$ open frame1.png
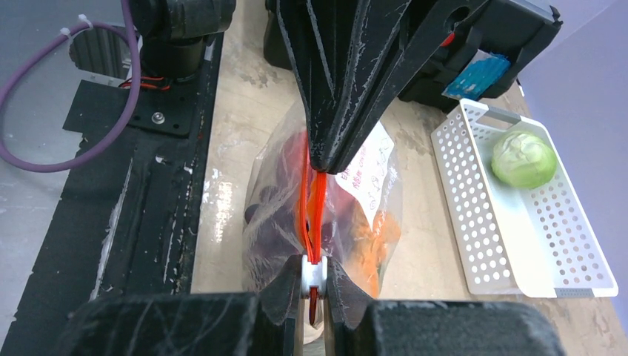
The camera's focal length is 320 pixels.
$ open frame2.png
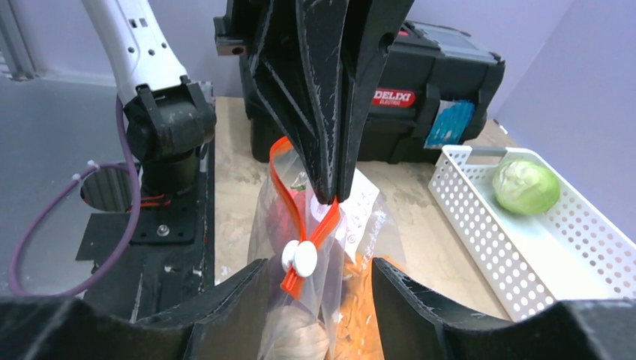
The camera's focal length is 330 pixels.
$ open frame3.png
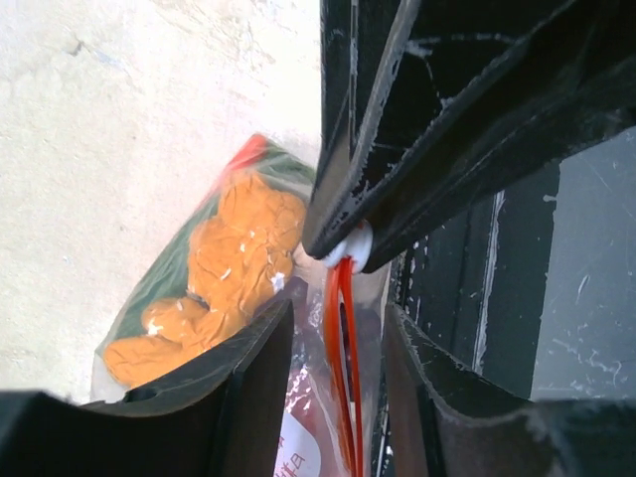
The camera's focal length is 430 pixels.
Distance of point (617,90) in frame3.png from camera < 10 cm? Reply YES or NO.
YES
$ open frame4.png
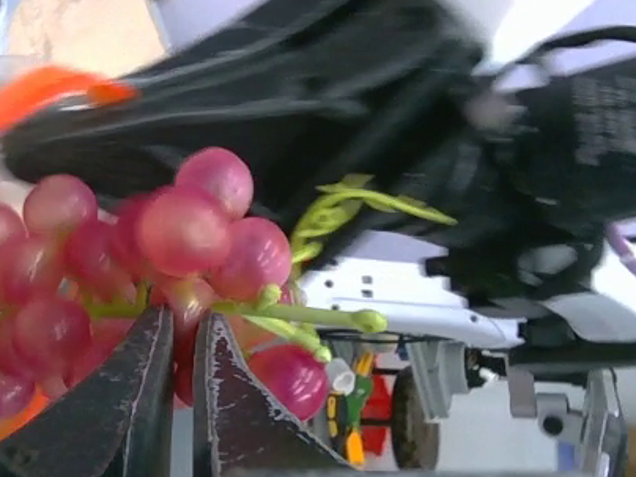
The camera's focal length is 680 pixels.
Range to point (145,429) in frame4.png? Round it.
8 cm
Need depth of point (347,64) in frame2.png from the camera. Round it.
14 cm
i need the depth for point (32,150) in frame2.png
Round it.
43 cm
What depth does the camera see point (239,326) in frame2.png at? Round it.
8 cm
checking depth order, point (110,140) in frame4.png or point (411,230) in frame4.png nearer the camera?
Point (110,140) in frame4.png
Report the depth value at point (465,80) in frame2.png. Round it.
51 cm
